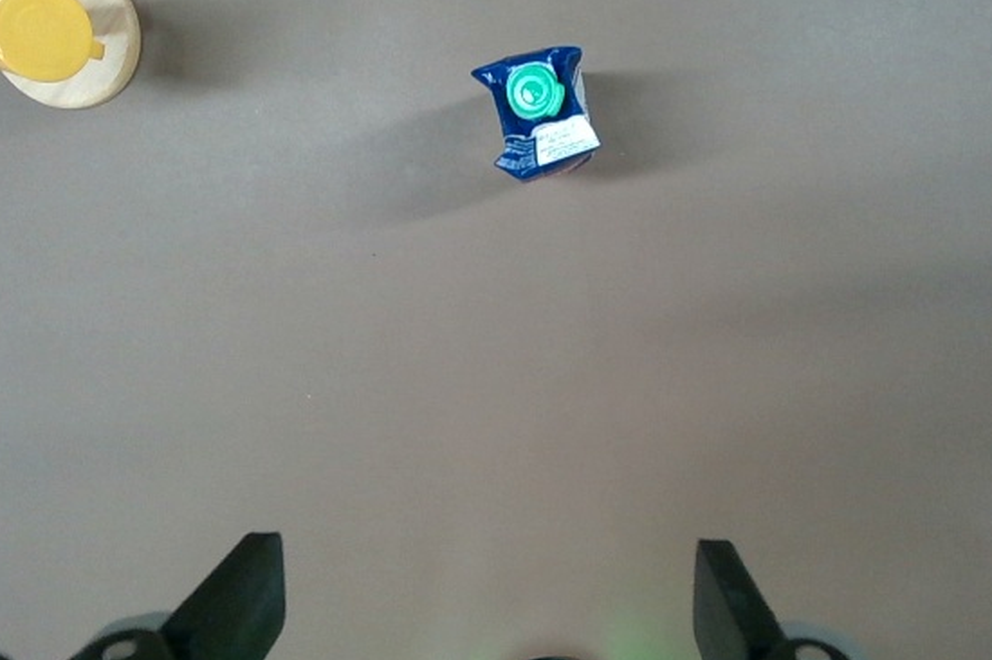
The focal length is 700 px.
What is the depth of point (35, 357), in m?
0.672
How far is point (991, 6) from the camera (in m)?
0.577
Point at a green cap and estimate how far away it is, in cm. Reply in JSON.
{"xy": [534, 91], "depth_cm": 42.1}
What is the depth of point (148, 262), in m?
0.647
